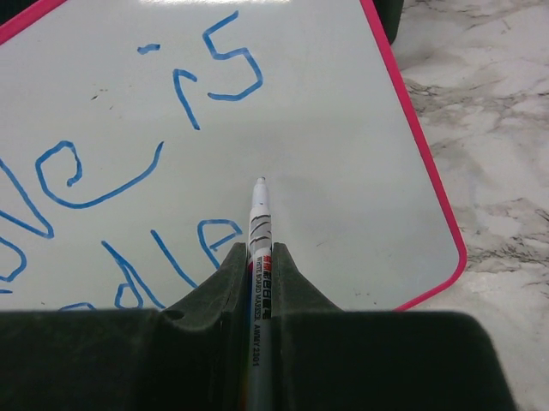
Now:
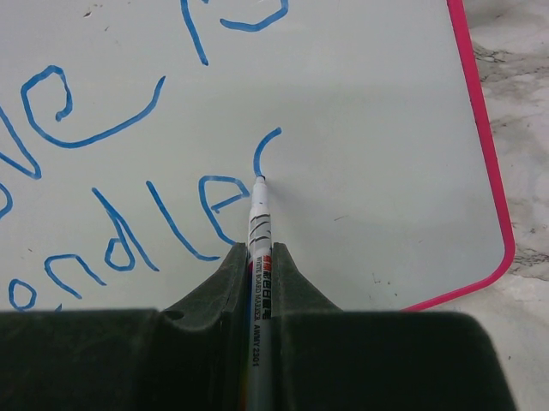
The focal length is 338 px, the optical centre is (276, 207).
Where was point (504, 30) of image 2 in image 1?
[433, 69]
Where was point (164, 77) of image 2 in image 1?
[162, 142]
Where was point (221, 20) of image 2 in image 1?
[209, 93]
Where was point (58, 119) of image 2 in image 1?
[69, 185]
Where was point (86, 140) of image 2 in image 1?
[95, 200]
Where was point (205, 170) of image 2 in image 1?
[202, 216]
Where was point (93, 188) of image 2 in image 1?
[102, 241]
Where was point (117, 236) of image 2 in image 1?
[125, 281]
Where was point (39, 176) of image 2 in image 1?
[51, 236]
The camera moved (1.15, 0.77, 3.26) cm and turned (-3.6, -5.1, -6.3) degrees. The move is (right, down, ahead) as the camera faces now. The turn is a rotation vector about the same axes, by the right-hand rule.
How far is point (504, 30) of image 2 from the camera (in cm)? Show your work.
In image 1: (433, 69)
Lens distortion: small
Without the rotation = (433, 69) rotated by (3.6, 5.1, 6.3) degrees = (493, 57)
Parallax in y = 57 - 30 = 27 px
Pixels from centre = 57 - 207 = -150 px
Depth = (focal length × move down - pixels from centre × move ahead) / parallax = (338 × 0.77 - (-150) × 3.26) / 27 = (260.26 - (-489)) / 27 = 749.26 / 27 = 27.8 cm
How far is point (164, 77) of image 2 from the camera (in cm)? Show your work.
In image 1: (162, 142)
Lens distortion: small
Without the rotation = (162, 142) rotated by (3.6, 5.1, 6.3) degrees = (202, 111)
Parallax in x = 202 - 164 = 38 px
Pixels from centre = 202 - 276 = -74 px
Depth = (focal length × move right - pixels from centre × move ahead) / parallax = (338 × 1.15 - (-74) × 3.26) / 38 = (388.7 - (-241.24)) / 38 = 629.94 / 38 = 16.6 cm
